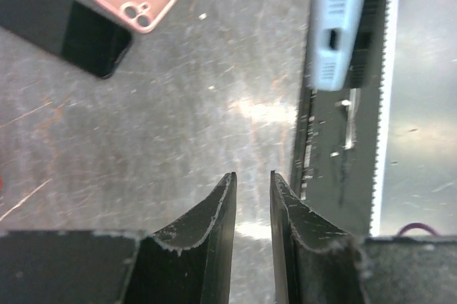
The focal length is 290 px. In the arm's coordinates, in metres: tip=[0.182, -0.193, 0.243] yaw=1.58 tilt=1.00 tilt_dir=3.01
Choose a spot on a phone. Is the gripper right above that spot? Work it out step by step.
Phone: pixel (29, 9)
Where the gripper would land: (214, 177)
Gap right in the picture: about -0.217 m
Gap up in the picture: about 0.193 m
Picture right, in the arm's axes = (cos(yaw), sin(yaw)) = (cos(1.58), sin(1.58)) = (-0.009, 1.000)
Picture up, in the arm's axes = (-sin(yaw), cos(yaw)) = (-1.000, -0.009)
Move = gap right * picture right + gap up * picture up = -0.217 * (-0.009, 1.000) + 0.193 * (-1.000, -0.009) = (-0.191, -0.219) m
Target = tip + move = (0.182, -0.193) + (-0.191, -0.219) = (-0.009, -0.412) m
Distance to move = sqrt((-0.191)^2 + (-0.219)^2) = 0.291 m
Lined up (within 0.02 m)? 0.291 >= 0.02, so no
